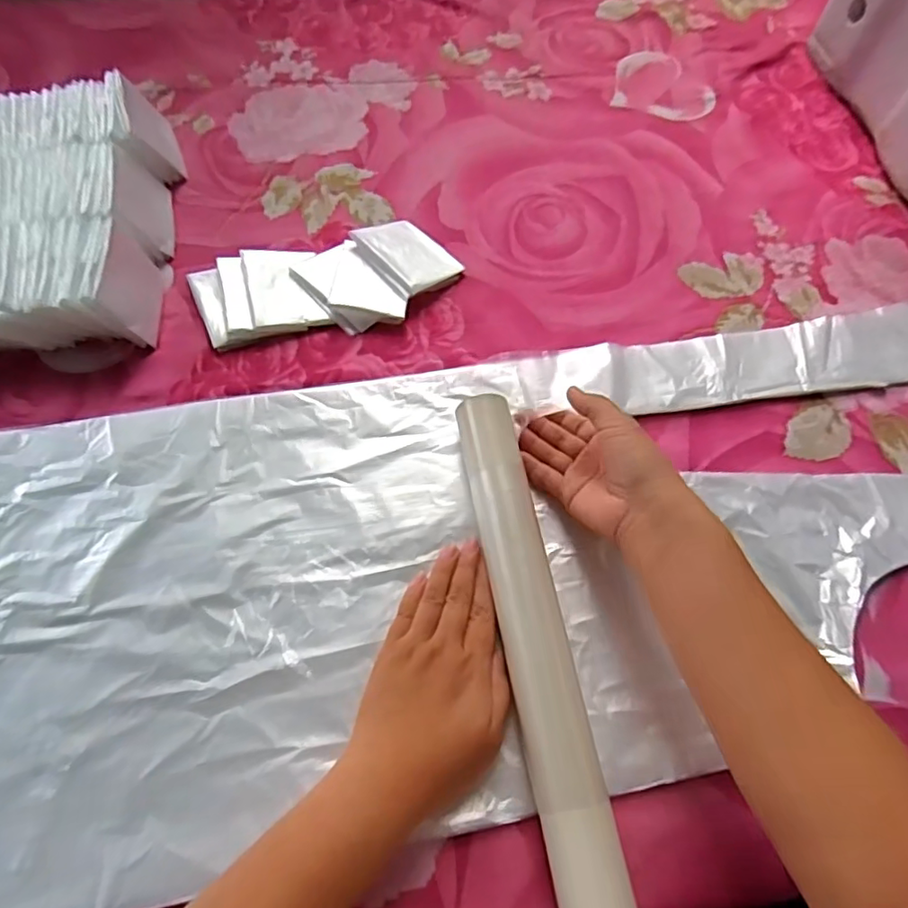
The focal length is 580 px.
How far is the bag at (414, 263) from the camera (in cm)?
51.4
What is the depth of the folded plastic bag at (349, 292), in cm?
49.6
